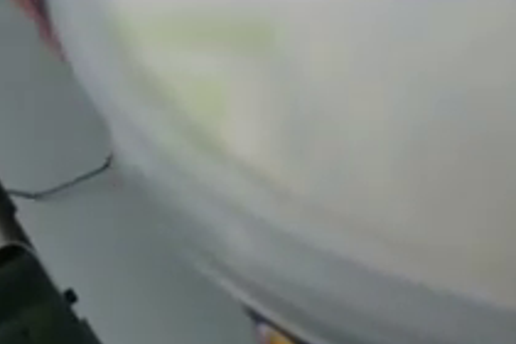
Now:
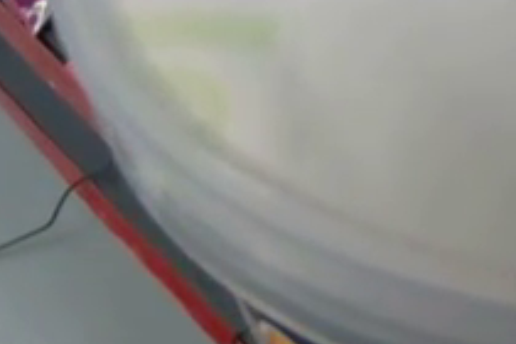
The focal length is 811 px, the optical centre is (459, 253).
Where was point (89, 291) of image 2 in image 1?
[119, 248]
